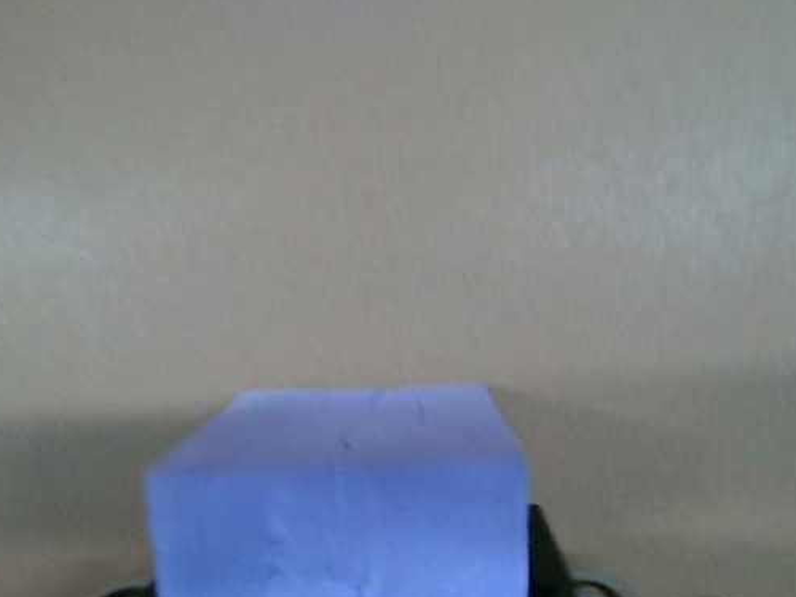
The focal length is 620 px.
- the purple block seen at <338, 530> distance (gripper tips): 3 inches
